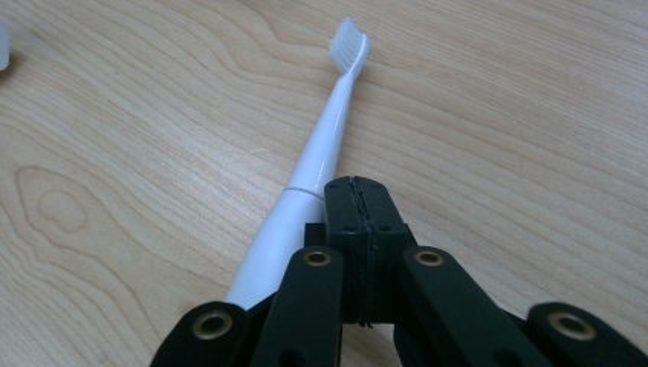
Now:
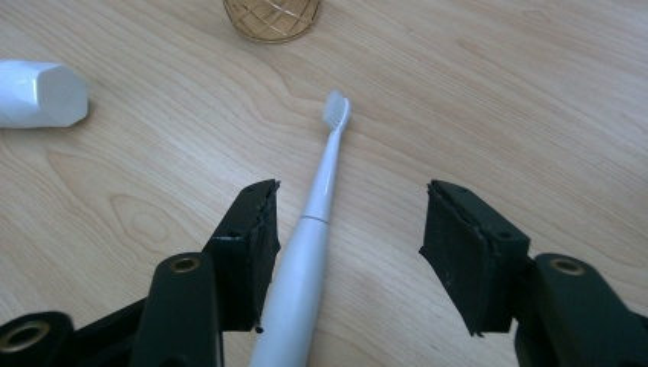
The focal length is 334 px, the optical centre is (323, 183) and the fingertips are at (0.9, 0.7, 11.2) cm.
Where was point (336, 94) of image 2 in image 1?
[349, 24]
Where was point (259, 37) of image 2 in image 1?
out of view
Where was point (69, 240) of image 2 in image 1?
out of view
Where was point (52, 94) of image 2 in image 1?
out of view
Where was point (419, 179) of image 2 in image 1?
[460, 142]
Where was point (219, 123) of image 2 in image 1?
[179, 76]
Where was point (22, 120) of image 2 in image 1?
out of view
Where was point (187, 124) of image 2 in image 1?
[137, 78]
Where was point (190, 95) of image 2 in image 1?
[146, 45]
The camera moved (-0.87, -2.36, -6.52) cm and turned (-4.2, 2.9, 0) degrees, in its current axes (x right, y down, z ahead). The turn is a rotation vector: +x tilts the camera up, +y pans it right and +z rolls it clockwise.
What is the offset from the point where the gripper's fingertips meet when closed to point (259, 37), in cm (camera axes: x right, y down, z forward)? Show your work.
In image 1: out of view, so can't triangulate
Estimated depth ~ 23.8 cm
Right of the camera = (x - centre x) * depth / focal length = (259 - 323) * 23.8 / 334 = -4.6 cm
Down from the camera = (y - centre y) * depth / focal length = (37 - 183) * 23.8 / 334 = -10.4 cm
Offset = (right, down, depth) - fingertips = (-4.6, -10.4, 23.8) - (0.9, 0.7, 11.2) = (-5.5, -11.1, 12.6) cm
Is that point where the fingertips would close? no
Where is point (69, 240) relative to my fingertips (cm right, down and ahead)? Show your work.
In image 1: out of view, so can't triangulate
Estimated depth ~ 18.5 cm
Right of the camera = (x - centre x) * depth / focal length = (69 - 323) * 18.5 / 334 = -14.1 cm
Down from the camera = (y - centre y) * depth / focal length = (240 - 183) * 18.5 / 334 = 3.2 cm
Offset = (right, down, depth) - fingertips = (-14.1, 3.2, 18.5) - (0.9, 0.7, 11.2) = (-15.0, 2.5, 7.3) cm
Is that point where the fingertips would close? no
